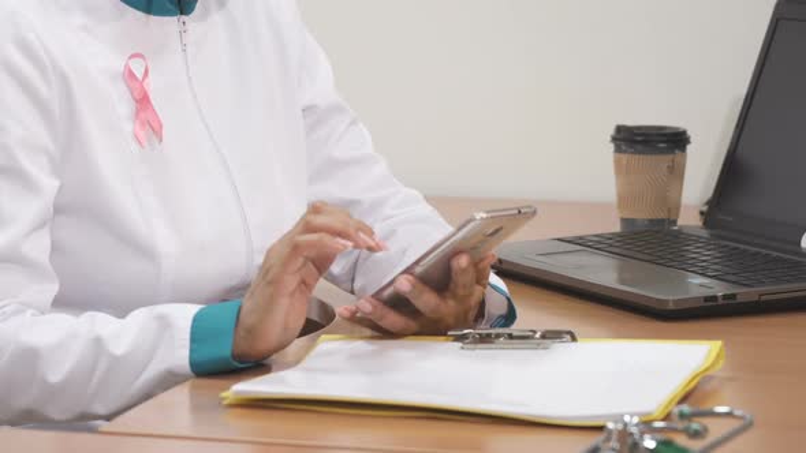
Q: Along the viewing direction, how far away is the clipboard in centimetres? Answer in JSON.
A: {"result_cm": 147}
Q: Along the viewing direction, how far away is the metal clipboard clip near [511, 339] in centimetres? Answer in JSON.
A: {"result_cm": 156}
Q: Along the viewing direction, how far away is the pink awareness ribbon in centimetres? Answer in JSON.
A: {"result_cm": 174}
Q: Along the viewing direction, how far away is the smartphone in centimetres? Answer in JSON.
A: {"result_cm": 159}
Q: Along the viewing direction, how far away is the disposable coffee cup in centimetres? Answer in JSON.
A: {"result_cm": 207}
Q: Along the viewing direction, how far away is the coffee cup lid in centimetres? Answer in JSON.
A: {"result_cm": 206}
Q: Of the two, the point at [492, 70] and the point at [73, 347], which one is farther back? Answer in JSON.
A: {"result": "point at [492, 70]"}
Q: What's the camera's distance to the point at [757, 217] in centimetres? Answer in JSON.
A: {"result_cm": 198}
